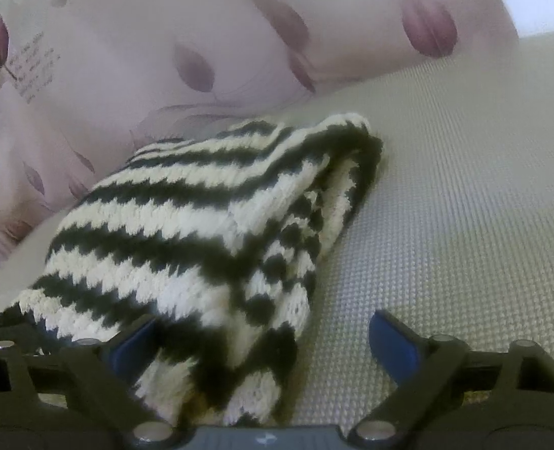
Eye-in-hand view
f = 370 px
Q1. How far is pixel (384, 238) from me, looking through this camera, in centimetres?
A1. 20.6 centimetres

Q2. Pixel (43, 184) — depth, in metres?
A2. 0.752 metres

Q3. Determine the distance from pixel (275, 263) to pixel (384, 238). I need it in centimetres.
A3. 6.9 centimetres

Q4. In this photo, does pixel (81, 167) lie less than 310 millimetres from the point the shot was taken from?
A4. No

